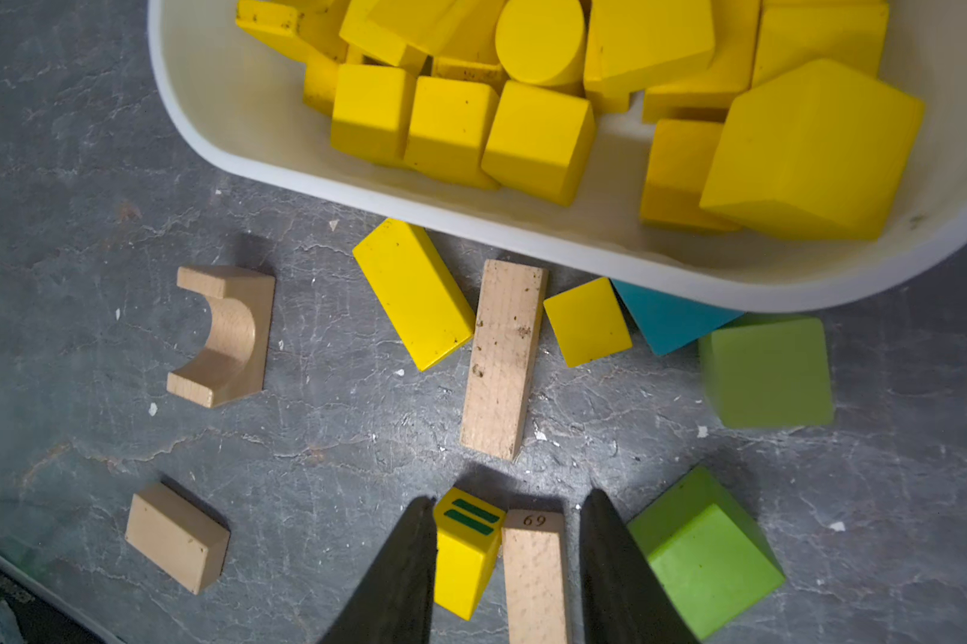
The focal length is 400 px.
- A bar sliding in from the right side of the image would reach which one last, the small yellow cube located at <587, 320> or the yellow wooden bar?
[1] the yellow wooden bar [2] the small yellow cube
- [1]
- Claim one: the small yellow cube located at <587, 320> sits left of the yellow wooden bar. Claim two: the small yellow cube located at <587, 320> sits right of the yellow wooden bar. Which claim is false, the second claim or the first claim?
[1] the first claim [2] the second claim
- [1]
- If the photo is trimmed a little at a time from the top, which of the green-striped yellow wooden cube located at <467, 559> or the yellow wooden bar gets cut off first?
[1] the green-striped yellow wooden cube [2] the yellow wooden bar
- [2]
